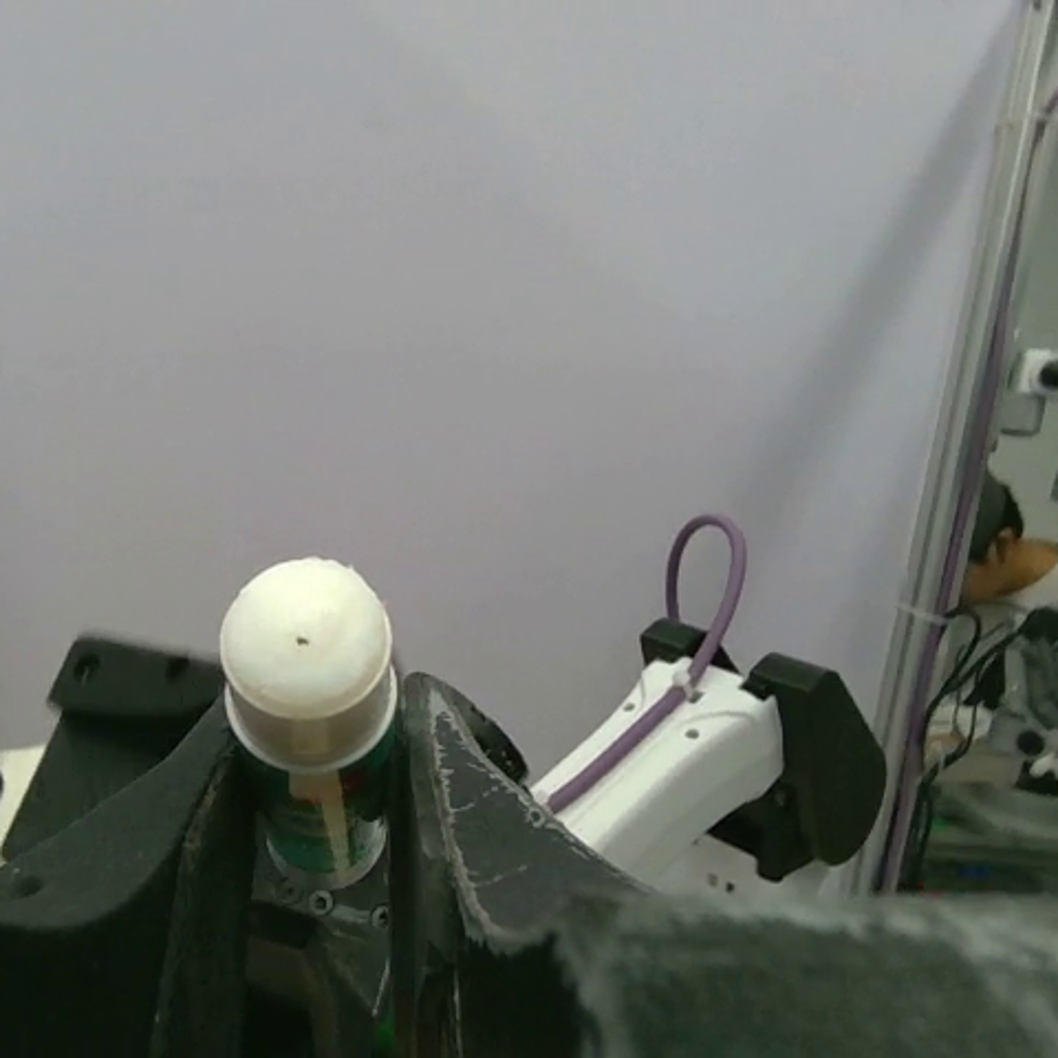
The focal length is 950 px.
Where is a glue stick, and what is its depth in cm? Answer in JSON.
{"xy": [309, 699], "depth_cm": 9.9}
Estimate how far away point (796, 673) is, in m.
0.435
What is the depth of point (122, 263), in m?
0.715
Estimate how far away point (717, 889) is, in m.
0.483
